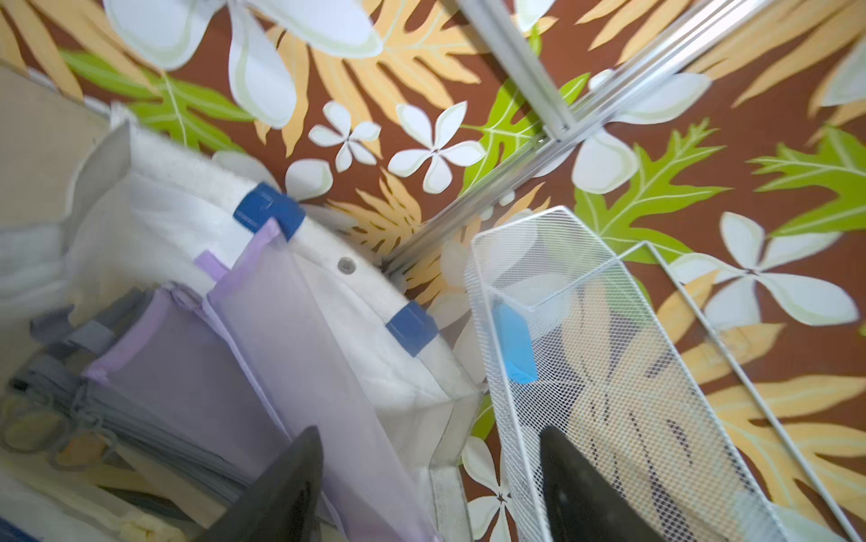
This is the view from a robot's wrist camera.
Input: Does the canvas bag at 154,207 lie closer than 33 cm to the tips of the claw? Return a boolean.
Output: True
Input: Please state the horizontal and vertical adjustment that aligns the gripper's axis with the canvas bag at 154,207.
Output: Left: 17.7 cm, then up: 3.5 cm
